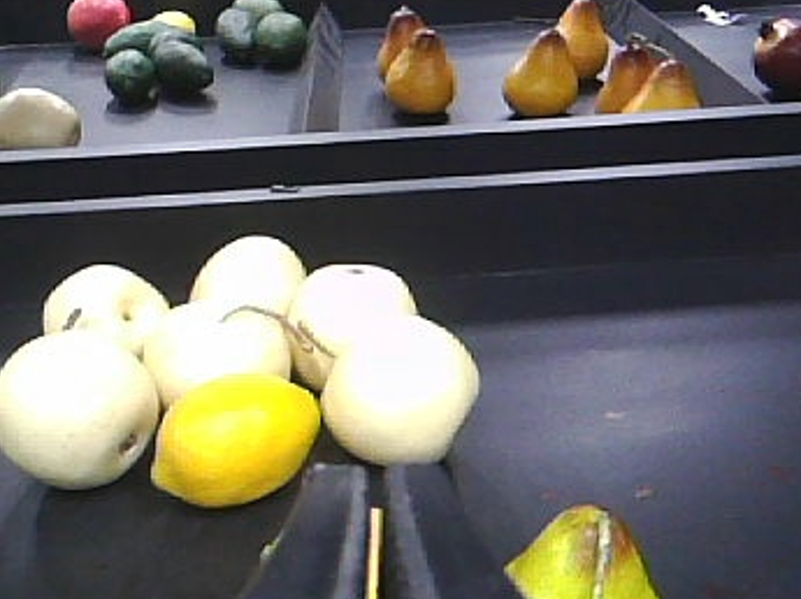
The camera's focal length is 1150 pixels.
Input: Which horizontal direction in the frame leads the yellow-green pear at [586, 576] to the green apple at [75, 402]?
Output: left
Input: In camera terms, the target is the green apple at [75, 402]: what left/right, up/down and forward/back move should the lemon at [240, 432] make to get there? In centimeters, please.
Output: left: 8.5, up: 1.4 and forward: 1.1
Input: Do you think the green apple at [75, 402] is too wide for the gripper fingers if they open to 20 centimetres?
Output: no
